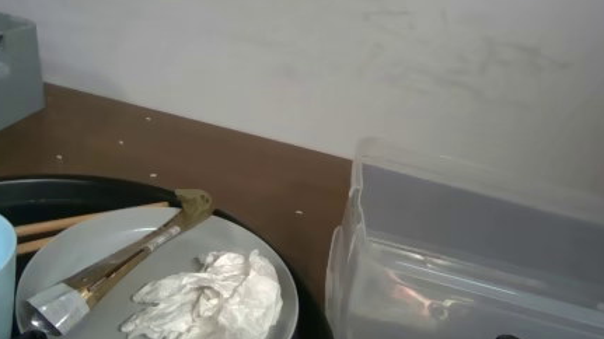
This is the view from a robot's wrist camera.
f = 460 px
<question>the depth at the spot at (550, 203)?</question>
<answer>430 mm</answer>
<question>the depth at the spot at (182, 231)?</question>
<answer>354 mm</answer>
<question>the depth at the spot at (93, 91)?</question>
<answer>640 mm</answer>
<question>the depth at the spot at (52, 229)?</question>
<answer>346 mm</answer>
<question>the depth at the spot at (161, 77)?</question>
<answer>621 mm</answer>
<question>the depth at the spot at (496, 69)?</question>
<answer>577 mm</answer>
